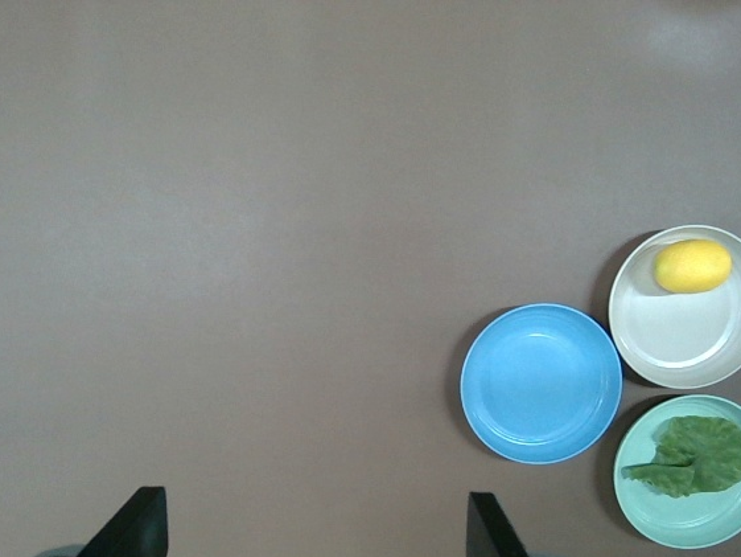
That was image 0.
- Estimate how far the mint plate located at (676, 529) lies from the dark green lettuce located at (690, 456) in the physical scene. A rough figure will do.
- My estimate is 9 cm.
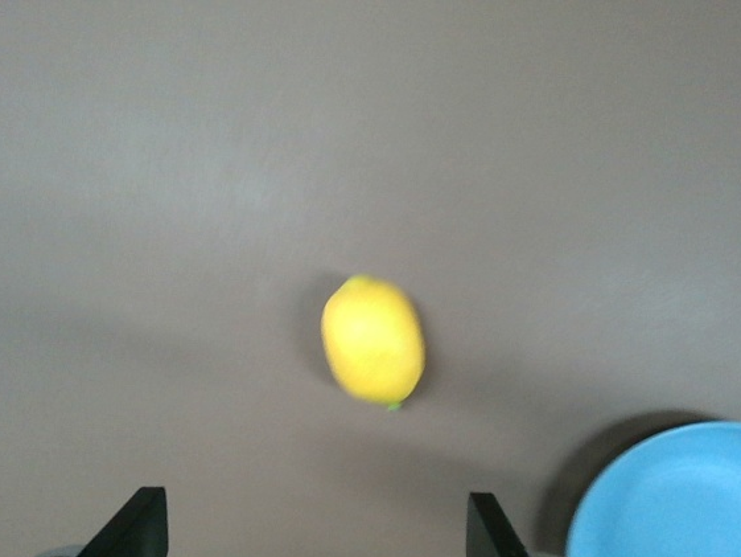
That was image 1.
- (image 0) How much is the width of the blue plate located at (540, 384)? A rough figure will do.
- roughly 19 cm
